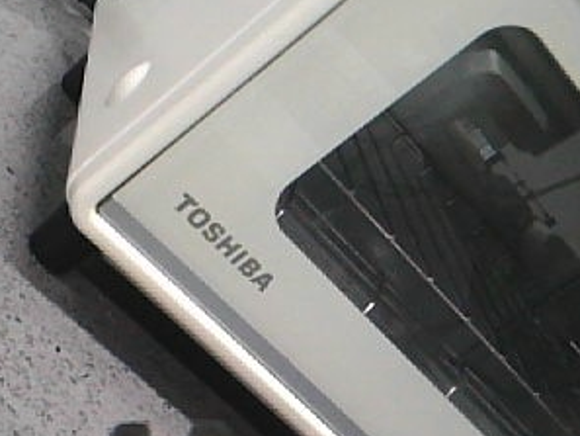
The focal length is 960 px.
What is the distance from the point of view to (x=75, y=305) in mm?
299

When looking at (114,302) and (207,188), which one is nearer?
(207,188)

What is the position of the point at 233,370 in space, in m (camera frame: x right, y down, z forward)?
(-0.018, 0.048, 0.302)

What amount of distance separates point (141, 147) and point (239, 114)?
1.16 inches

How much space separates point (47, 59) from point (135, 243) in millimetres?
184

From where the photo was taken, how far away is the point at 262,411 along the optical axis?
33.9 cm

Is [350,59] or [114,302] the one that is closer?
[350,59]

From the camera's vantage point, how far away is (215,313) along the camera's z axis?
29.9 cm

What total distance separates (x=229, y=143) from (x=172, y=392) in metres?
0.091

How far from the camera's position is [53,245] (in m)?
0.298

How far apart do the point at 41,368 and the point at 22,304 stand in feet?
0.077

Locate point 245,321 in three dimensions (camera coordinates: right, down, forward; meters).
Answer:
(-0.014, 0.032, 0.302)

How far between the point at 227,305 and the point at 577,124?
114 millimetres

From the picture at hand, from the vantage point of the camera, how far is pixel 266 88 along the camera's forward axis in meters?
0.266

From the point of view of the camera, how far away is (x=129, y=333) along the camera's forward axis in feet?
1.041

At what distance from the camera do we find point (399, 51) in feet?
0.871

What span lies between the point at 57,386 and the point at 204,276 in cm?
5.7

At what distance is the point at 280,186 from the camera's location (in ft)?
0.925

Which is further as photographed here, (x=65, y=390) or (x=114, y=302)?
(x=114, y=302)

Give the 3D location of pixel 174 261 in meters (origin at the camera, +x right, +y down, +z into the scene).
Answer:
(-0.035, 0.013, 0.289)

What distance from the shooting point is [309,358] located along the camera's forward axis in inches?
12.21
